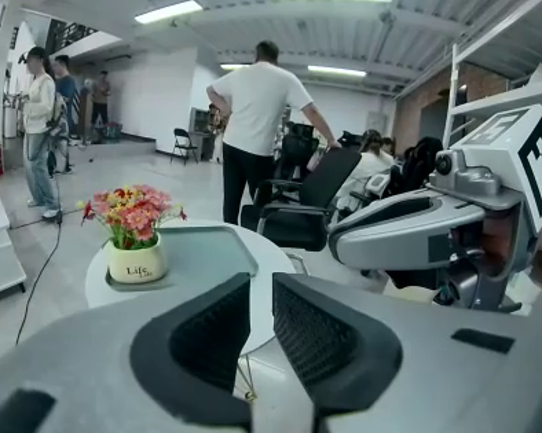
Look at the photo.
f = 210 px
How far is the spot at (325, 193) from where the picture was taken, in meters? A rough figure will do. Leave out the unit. 1.2
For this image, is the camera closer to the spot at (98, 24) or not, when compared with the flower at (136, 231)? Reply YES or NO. NO.
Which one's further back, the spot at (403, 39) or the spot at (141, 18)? spot at (403, 39)
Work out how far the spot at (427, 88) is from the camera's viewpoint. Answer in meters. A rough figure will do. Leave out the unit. 3.0
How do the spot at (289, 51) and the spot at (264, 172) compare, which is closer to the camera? spot at (264, 172)
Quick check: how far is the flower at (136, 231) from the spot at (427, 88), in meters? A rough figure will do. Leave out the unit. 4.9
